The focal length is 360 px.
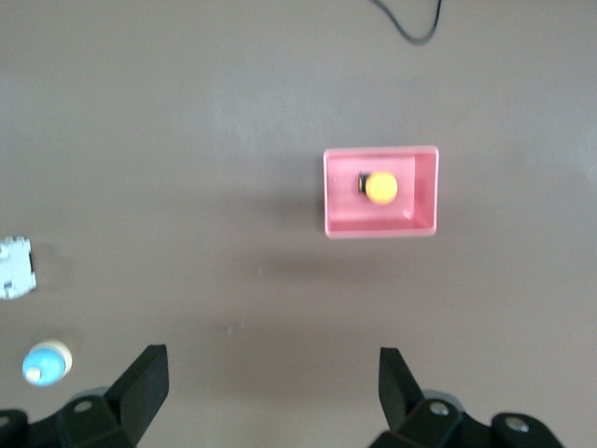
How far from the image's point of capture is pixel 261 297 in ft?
1.830

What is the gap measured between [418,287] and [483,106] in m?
0.278

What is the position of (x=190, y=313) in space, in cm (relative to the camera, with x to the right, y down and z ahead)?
(-17.2, 13.7, 56.3)

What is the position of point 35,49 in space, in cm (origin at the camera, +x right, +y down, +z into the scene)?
(-36.3, -24.1, 49.1)

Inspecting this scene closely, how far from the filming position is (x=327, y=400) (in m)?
0.590

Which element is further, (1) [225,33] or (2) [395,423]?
(1) [225,33]

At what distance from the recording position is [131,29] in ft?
1.594

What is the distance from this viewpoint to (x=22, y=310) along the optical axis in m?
0.563

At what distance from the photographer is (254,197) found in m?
0.529

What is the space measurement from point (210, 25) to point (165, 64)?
8.1 cm

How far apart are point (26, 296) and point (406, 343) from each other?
60.0 cm

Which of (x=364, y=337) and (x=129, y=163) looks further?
(x=364, y=337)

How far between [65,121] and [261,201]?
0.299 m

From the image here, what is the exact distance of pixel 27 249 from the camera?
53.4 cm

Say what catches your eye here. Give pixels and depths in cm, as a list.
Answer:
- box (423, 215): 50.1 cm
- button (381, 188): 44.7 cm

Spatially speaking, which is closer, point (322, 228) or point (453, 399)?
point (322, 228)

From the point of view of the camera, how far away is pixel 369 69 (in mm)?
495

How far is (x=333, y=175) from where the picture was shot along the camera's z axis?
1.714ft
